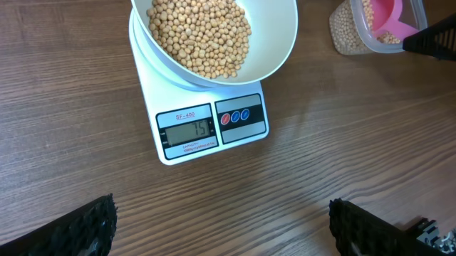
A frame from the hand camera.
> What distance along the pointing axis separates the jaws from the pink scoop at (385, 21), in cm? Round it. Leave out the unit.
33
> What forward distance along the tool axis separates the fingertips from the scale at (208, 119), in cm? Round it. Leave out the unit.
19
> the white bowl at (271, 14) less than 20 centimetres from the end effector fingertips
Nope
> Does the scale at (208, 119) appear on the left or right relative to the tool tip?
left
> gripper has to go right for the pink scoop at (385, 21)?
Yep
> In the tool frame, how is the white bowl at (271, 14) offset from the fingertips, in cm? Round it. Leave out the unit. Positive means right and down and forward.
5, -7, 23
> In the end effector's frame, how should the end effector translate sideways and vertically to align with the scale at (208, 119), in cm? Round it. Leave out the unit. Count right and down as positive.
-2, 4
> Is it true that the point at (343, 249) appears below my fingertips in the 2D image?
Yep
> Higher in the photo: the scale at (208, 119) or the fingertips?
The scale at (208, 119)
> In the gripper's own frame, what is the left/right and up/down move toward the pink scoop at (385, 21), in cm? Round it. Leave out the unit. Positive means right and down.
25, -6
